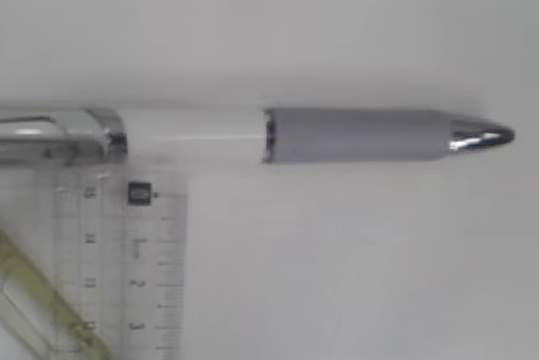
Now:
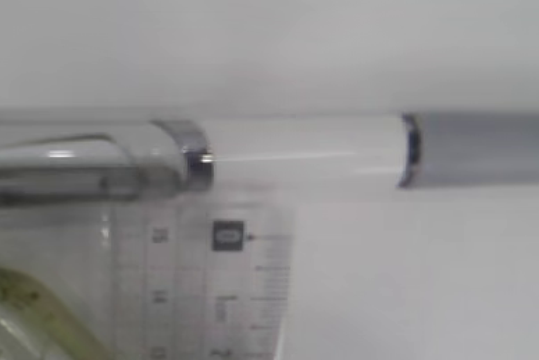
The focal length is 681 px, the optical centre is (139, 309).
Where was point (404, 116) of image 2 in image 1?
[266, 110]
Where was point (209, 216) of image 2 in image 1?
[125, 179]
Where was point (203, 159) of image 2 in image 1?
[120, 137]
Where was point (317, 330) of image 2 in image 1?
[210, 269]
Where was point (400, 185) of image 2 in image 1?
[264, 161]
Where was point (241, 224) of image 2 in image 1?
[148, 185]
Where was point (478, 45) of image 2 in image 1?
[316, 58]
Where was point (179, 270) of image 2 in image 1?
[106, 221]
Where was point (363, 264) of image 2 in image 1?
[242, 219]
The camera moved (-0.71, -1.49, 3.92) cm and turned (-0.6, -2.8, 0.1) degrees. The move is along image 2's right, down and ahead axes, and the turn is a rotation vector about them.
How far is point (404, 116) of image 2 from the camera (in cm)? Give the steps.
Match in image 1: (266, 110)
Lens distortion: small
Corrected for the turn = (266, 110) rotated by (0.6, 2.8, -0.1) degrees = (301, 100)
Disparity in x = 301 − 404 = -103 px
Pixels from centre = 301 − 139 = 162 px
Depth = (focal length × move right − pixels from centre × move ahead) / disparity = (681 × (-0.71) − 162 × 3.92) / (-103) = (-483.51 − 635.04) / (-103) = -1118.55 / (-103) = 10.9 cm
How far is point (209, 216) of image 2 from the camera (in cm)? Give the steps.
Match in image 1: (125, 179)
Lens distortion: small
Corrected for the turn = (125, 179) rotated by (0.6, 2.8, -0.1) degrees = (158, 172)
Disparity in x = 158 − 209 = -51 px
Pixels from centre = 158 − 139 = 19 px
Depth = (focal length × move right − pixels from centre × move ahead) / disparity = (681 × (-0.71) − 19 × 3.92) / (-51) = (-483.51 − 74.48) / (-51) = -557.99 / (-51) = 10.9 cm
